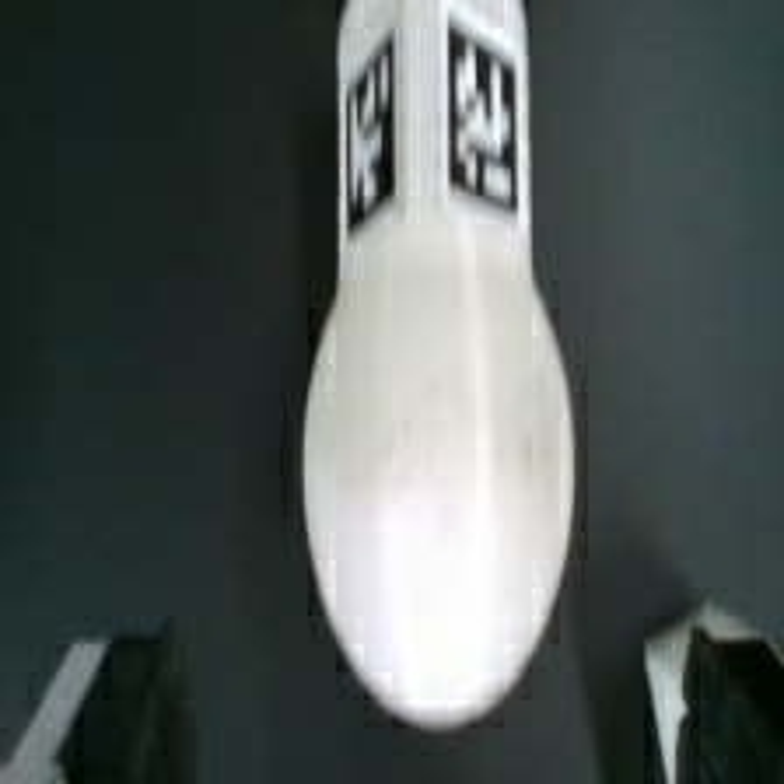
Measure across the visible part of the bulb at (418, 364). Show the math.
Actual size ≈ 5.3 cm
Edges: (316, 364), (561, 364)
Size in pixels = 561 - 316 = 245 px
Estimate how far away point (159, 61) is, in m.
0.157
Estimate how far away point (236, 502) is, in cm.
15.6
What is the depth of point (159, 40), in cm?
15.7
